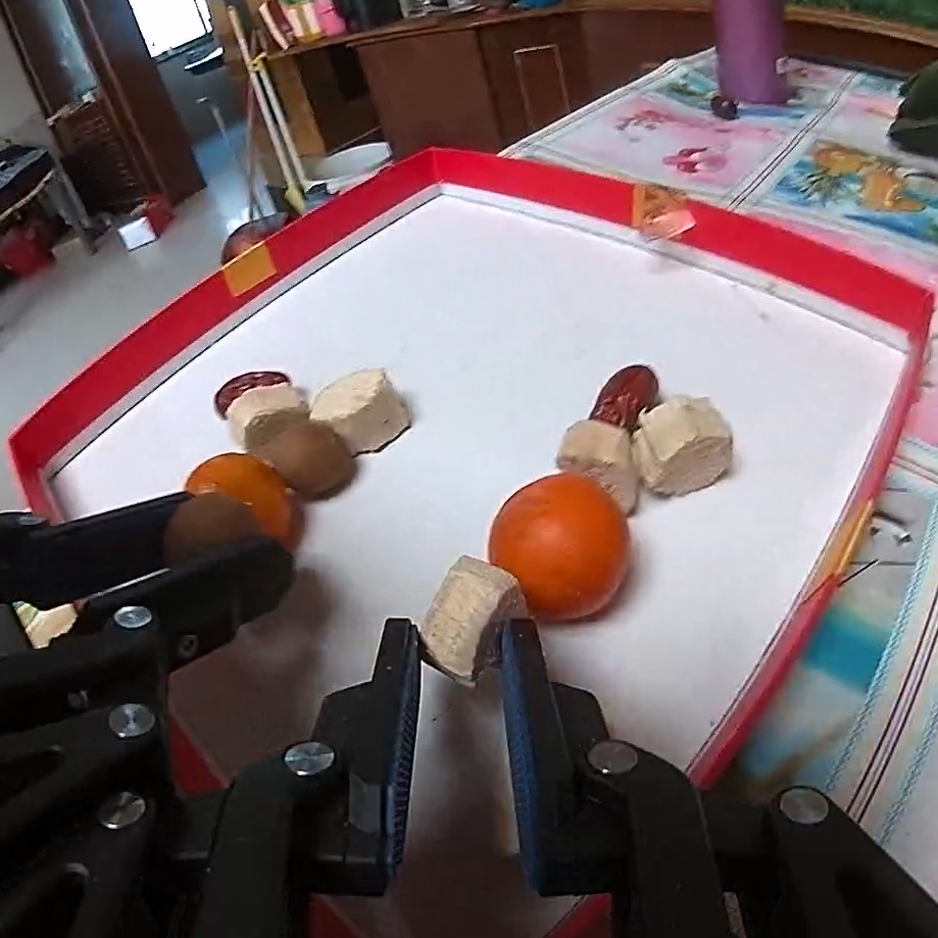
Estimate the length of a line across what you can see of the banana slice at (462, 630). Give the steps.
True size: about 2.3 cm
Edges: (438, 670), (501, 570)
Size in the image = sqrt((501 - 438)^2 + (670 - 570)^2) = 118 px
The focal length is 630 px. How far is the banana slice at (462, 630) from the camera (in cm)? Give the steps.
Depth = focal length * true size / size in the image = 630 * 2.3 / 118 = 12.3 cm
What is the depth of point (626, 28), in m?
1.096
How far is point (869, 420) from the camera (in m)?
0.175
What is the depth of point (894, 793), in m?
0.105
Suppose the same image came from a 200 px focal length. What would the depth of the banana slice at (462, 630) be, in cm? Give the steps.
Depth = focal length * true size / size in the image = 200 * 2.3 / 118 = 3.9 cm
